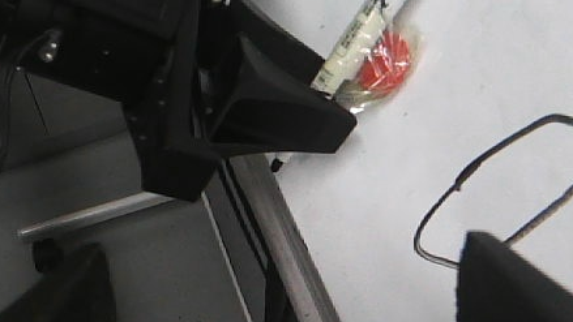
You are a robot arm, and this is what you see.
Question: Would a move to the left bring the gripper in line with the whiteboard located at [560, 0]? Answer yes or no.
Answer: no

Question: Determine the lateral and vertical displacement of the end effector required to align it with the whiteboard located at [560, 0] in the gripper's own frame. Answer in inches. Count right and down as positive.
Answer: (4.0, -1.0)

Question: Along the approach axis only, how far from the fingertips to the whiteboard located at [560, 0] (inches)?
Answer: 5.3

